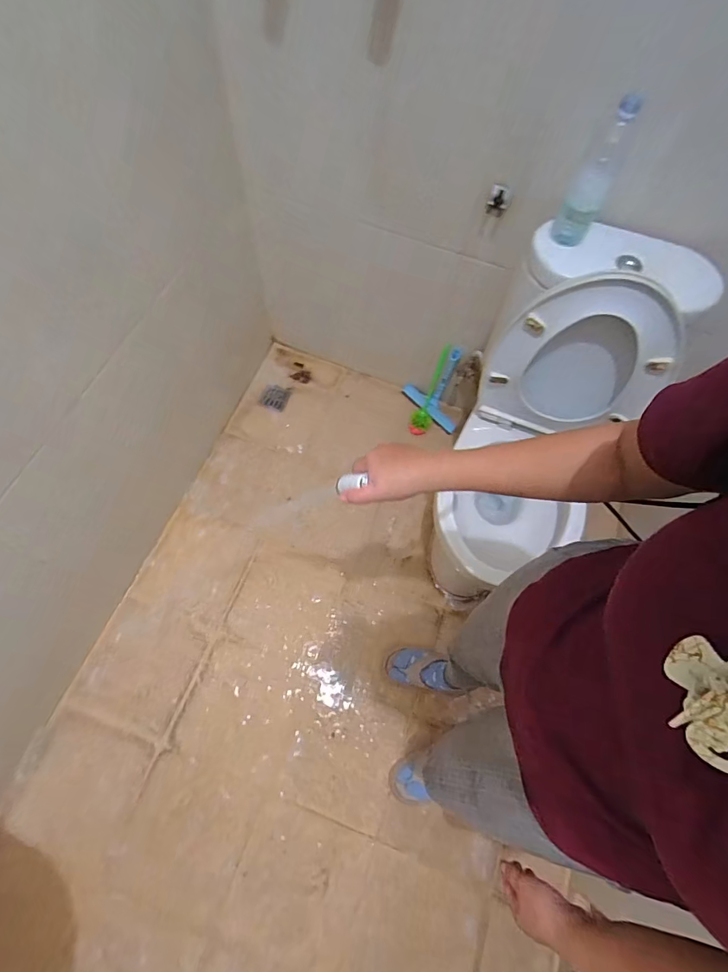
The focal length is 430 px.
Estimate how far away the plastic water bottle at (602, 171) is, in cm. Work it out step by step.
Endpoints: (636, 93), (560, 245)
True size: about 29.1 cm
Size in the image = sqrt((636 - 560)^2 + (245 - 93)^2) = 170 px
Depth = focal length * true size / size in the image = 430 * 29.1 / 170 = 73.6 cm
